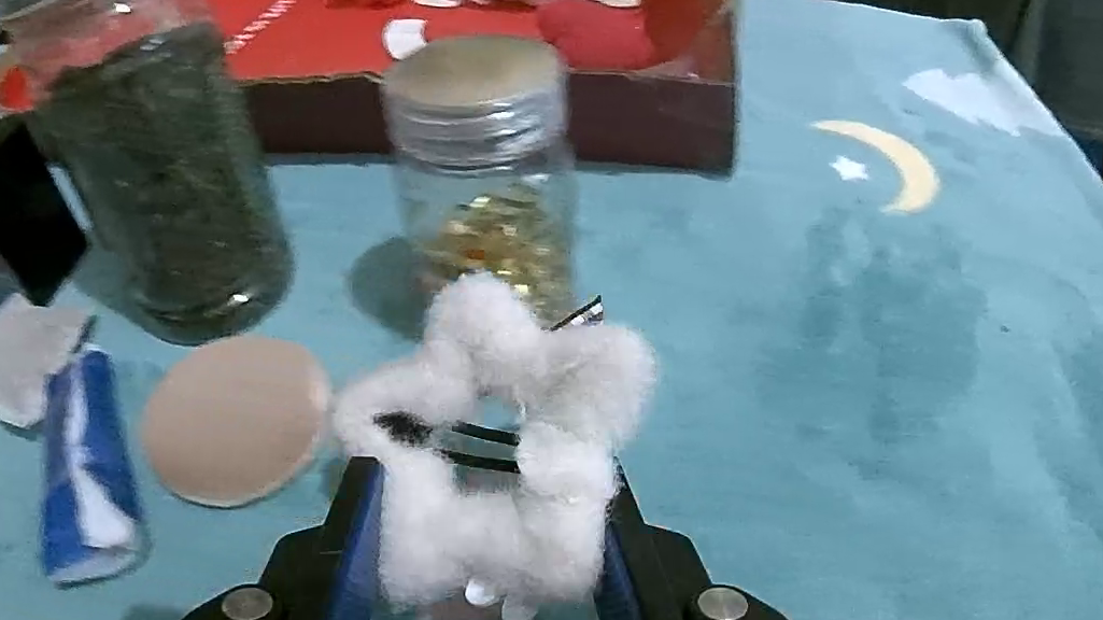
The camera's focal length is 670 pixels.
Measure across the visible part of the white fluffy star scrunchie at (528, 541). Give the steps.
Real span: about 5.6 cm
Opposite edges: (435, 602), (520, 301)
Span in pixels = sqrt((520 - 435)^2 + (602 - 301)^2) = 313 px
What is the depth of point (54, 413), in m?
0.16
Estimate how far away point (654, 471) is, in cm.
15.0
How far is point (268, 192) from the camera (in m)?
0.19
